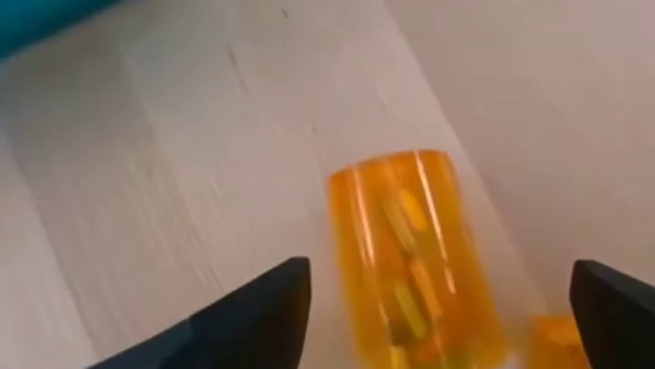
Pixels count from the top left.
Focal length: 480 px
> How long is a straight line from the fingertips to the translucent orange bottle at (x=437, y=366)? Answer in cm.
2.3
